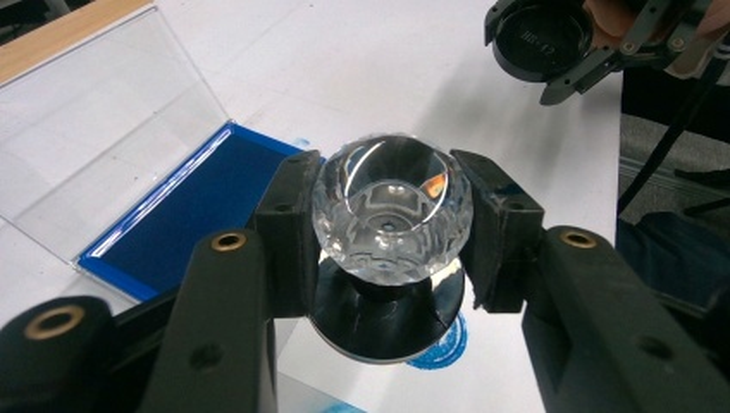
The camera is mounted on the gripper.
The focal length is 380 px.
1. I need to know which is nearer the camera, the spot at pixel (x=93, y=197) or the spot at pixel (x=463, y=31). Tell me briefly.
I'd say the spot at pixel (x=93, y=197).
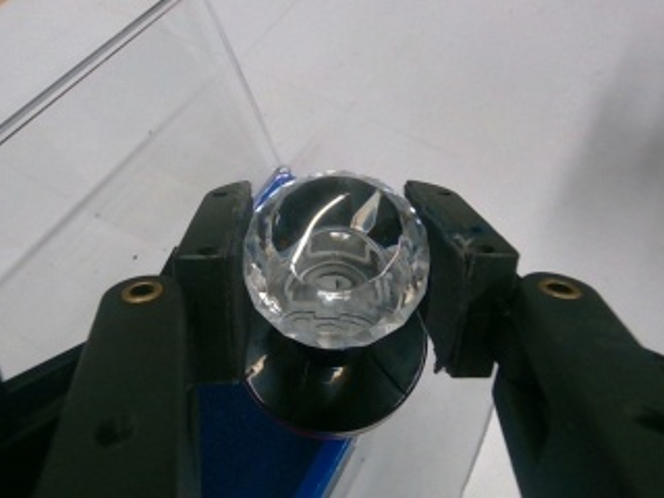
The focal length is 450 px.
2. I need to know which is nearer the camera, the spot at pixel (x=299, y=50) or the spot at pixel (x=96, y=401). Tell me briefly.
I'd say the spot at pixel (x=96, y=401).
